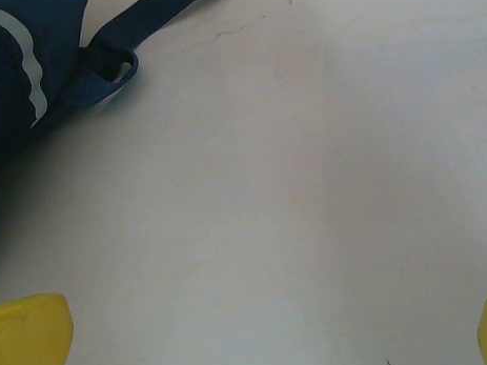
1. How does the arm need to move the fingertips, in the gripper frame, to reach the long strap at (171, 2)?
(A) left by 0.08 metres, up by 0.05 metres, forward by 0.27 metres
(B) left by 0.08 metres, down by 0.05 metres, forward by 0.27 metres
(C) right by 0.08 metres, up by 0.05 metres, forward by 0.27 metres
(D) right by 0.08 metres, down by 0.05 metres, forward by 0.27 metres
(A) left by 0.08 metres, up by 0.05 metres, forward by 0.27 metres
